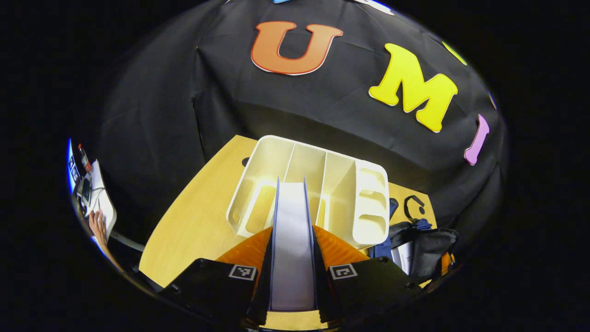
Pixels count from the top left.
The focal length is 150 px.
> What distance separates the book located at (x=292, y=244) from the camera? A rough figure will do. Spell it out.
Ten centimetres.
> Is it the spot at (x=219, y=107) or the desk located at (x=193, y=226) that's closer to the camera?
The desk located at (x=193, y=226).
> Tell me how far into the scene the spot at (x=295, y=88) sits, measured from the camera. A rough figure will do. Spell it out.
Forty-two centimetres.
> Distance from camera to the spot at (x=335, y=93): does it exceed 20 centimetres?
Yep.
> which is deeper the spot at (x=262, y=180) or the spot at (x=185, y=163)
The spot at (x=185, y=163).
